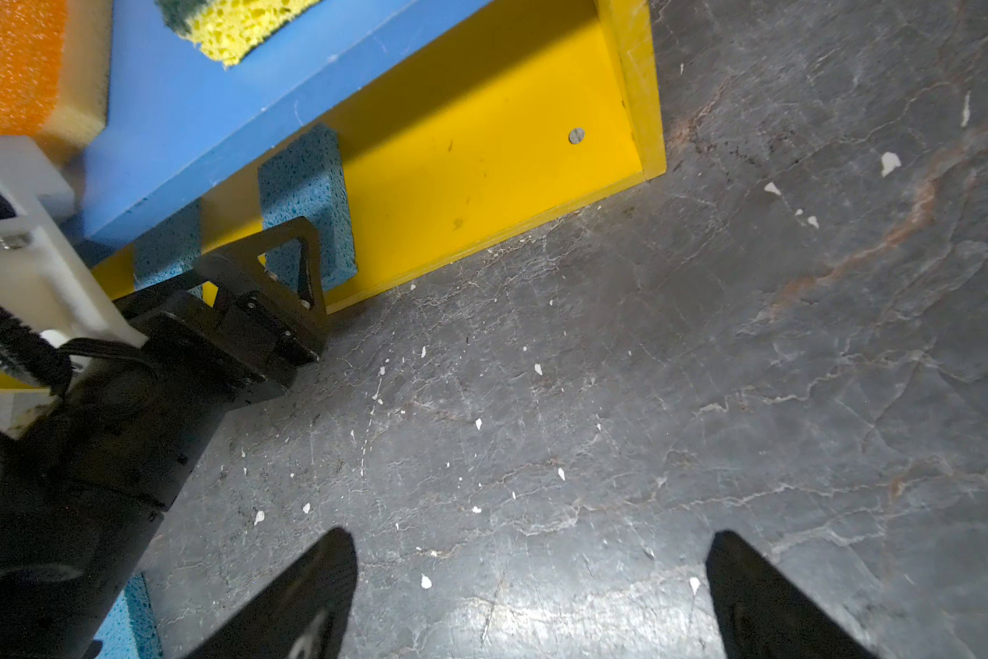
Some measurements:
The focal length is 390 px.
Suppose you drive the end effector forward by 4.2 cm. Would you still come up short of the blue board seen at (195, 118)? yep
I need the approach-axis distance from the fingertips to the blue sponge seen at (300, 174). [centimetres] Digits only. 25
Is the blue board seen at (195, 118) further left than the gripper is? yep
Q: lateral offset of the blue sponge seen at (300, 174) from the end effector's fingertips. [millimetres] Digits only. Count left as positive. +183
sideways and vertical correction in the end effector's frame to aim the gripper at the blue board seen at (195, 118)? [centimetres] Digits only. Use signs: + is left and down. (+13, -9)
